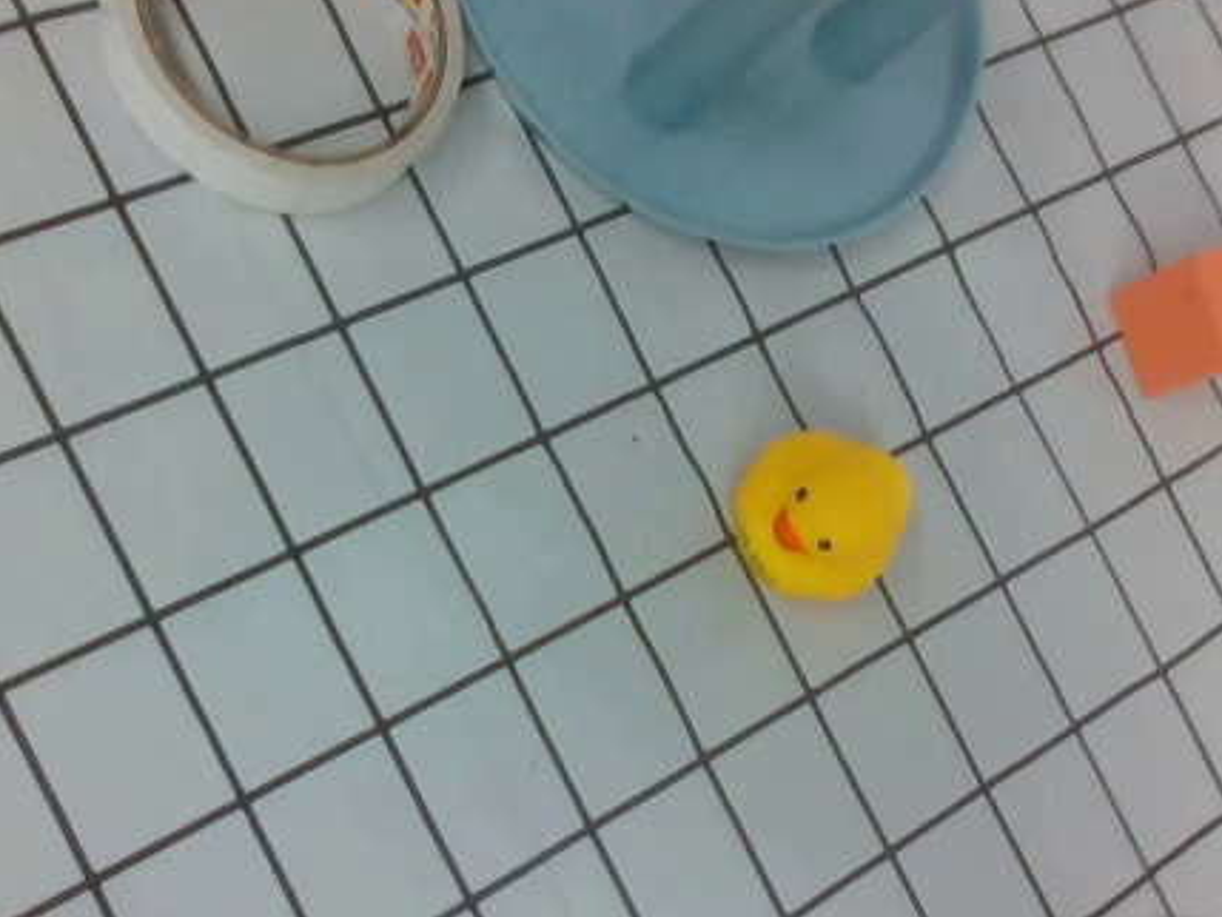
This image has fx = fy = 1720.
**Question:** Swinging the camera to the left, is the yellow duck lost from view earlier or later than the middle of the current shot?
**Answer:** earlier

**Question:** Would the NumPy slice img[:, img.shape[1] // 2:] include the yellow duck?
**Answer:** yes

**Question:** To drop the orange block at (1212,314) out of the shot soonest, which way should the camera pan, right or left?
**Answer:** left

